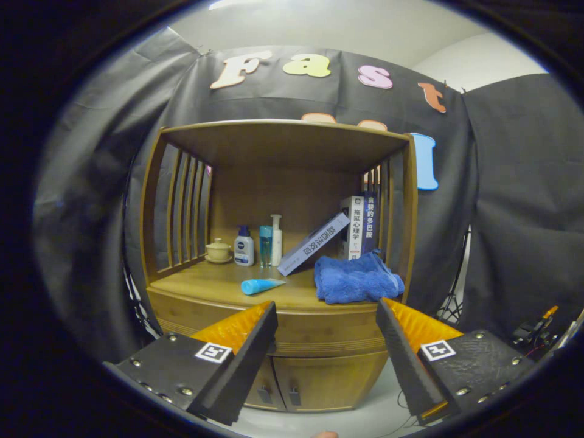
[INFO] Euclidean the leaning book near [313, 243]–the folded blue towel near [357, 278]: 0.192 meters.
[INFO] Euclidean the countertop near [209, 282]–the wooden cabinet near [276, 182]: 0.432 meters.
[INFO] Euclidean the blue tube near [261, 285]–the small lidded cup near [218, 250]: 0.265 meters.
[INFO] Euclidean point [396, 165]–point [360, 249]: 0.270 meters.
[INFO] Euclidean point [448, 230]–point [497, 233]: 0.279 meters.
